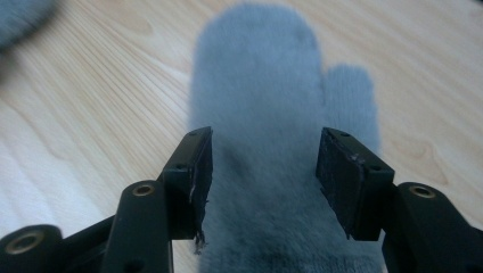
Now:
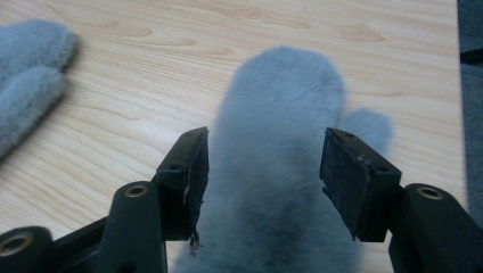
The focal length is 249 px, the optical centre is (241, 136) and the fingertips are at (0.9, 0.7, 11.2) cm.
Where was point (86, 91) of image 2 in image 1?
[26, 84]
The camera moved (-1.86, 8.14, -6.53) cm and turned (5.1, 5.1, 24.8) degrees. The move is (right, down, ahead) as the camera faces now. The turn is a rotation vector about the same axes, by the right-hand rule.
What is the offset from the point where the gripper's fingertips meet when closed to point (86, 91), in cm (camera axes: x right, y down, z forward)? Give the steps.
Same point in image 1: (26, 84)
Lens distortion: small
With the camera's turn undone = (26, 84) rotated by (-5.1, -5.1, -24.8) degrees = (-14, 211)
Disparity in y = 211 − 91 = 120 px
Pixels from centre = 211 − 136 = 75 px
Depth = (focal length × move down − pixels from centre × move ahead) / disparity = (249 × 8.14 − 75 × (-6.53)) / 120 = (2026.86 − (-489.75)) / 120 = 2516.61 / 120 = 21.0 cm
Right of the camera = (x − centre x) × depth / focal length = (86 − 241) × 21.0 / 249 = -13.1 cm
Down from the camera = (y − centre y) × depth / focal length = (91 − 136) × 21.0 / 249 = -3.8 cm
From the fingertips = (right, down, depth) − fingertips = (-13.1, -3.8, 21.0) − (0.9, 0.7, 11.2) = (-14.0, -4.5, 9.8) cm
Between the fingers? no
